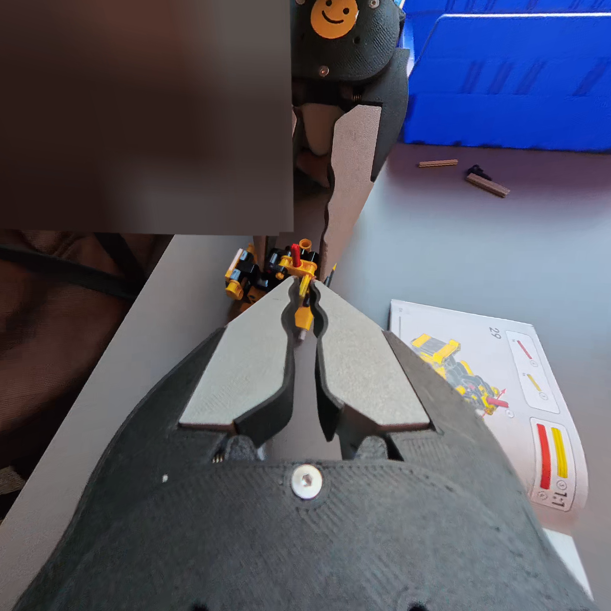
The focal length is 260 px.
1. Between the blue bin near 512,82 and the surface at 373,245, what's the distance?
7.2 in
2. Between the surface at 97,554 and the surface at 155,402, what's the distance?
1.3 in
3. Between the surface at 241,347 and the surface at 597,138, what's the distance?
15.5 in
4. Between the surface at 547,532 and the surface at 307,148, what's the distance?
10.7 in
5. Please tell me the depth of the surface at 241,347 as seen from the camera.
3.4 in
6. am i right that the surface at 155,402 is further from camera than the surface at 373,245
(Y/N)
N
7. Distance from camera: which is greater, the blue bin near 512,82 or the surface at 97,554?
the blue bin near 512,82
8. Check which of the surface at 547,532 and the surface at 597,138 is farther from the camera.
the surface at 597,138
